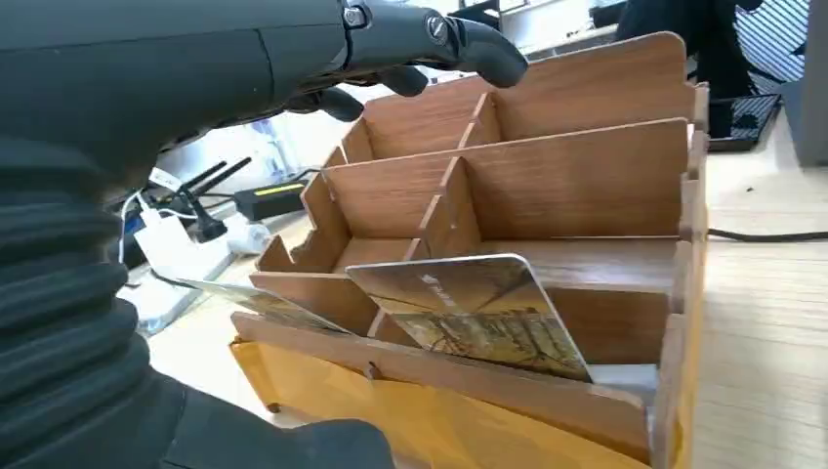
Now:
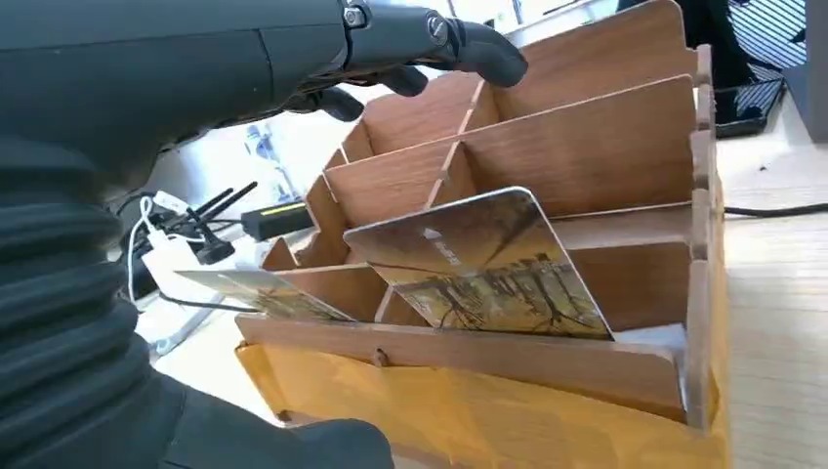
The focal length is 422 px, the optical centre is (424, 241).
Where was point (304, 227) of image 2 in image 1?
[297, 209]
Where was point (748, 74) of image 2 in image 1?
[747, 82]
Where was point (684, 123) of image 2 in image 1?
[677, 165]
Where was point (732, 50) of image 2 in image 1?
[735, 56]
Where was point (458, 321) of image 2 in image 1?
[448, 348]
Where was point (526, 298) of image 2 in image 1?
[514, 338]
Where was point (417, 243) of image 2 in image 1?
[415, 285]
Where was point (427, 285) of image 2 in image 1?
[421, 317]
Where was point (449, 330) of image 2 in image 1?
[439, 354]
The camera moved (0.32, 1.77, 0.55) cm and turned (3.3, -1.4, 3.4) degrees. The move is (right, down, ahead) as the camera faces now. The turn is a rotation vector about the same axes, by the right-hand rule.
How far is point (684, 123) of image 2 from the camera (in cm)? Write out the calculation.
Match in image 1: (677, 165)
Lens distortion: small
Corrected for the turn = (677, 165) rotated by (-3.3, 1.4, -3.4) degrees = (684, 174)
Disparity in y = 174 − 123 = 51 px
Pixels from centre = 174 − 241 = -67 px
Depth = (focal length × move down − pixels from centre × move ahead) / disparity = (422 × 1.77 − (-67) × 0.55) / 51 = (746.94 − (-36.85)) / 51 = 783.79 / 51 = 15.4 cm
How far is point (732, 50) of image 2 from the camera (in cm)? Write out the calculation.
Match in image 1: (735, 56)
Lens distortion: small
Corrected for the turn = (735, 56) rotated by (-3.3, 1.4, -3.4) degrees = (732, 63)
Disparity in y = 63 − 50 = 13 px
Pixels from centre = 63 − 241 = -178 px
Depth = (focal length × move down − pixels from centre × move ahead) / disparity = (422 × 1.77 − (-178) × 0.55) / 13 = (746.94 − (-97.9)) / 13 = 844.84 / 13 = 65.0 cm
